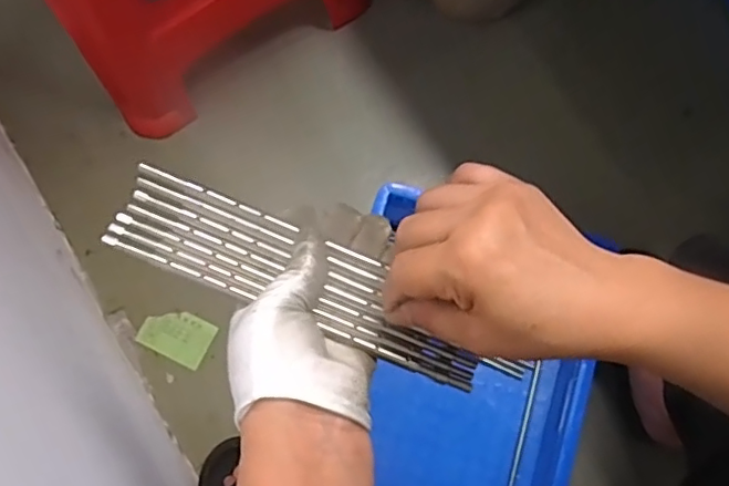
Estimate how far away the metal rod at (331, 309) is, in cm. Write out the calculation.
Edges: (105, 233), (471, 386)
Physical span ~ 22.0 cm
Span in the image = sqrt((471 - 105)**2 + (386 - 233)**2) = 397 px
Focal length ~ 630 px
Distance from the camera = focal length * physical span / span in the image = 630 * 22.0 / 397 = 34.9 cm
